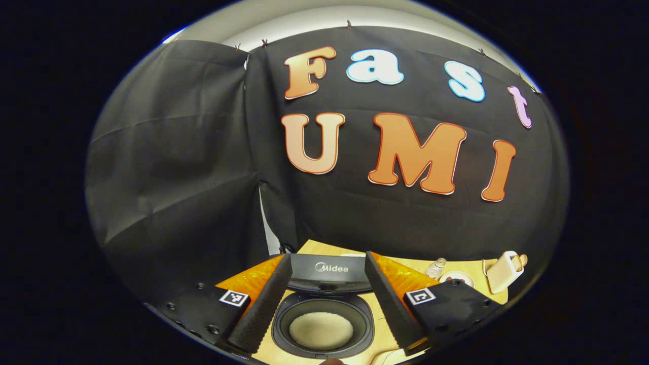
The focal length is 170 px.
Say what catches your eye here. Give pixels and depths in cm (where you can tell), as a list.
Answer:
- raised lid [328, 274]: 15.2 cm
- open rice cooker [323, 329]

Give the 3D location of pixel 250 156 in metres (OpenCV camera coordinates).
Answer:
(-0.439, -0.179, 0.882)

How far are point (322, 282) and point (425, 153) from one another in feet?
1.831

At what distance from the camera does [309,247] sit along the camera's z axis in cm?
75.1

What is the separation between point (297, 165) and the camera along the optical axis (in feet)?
2.614

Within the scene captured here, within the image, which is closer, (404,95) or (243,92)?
(404,95)

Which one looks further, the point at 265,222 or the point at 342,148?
the point at 265,222

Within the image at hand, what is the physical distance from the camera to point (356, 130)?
1.934 ft

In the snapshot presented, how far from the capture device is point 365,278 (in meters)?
0.148

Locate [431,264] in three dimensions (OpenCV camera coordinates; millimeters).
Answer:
(375, 325, 411)

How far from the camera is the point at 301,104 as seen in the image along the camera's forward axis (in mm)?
662

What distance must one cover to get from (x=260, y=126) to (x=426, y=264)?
118.2 centimetres

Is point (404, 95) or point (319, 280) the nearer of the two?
point (319, 280)

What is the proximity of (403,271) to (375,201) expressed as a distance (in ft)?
1.896

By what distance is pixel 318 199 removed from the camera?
0.808 metres

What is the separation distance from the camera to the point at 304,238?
3.463ft

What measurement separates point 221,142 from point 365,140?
685 millimetres

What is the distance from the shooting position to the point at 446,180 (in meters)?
0.483
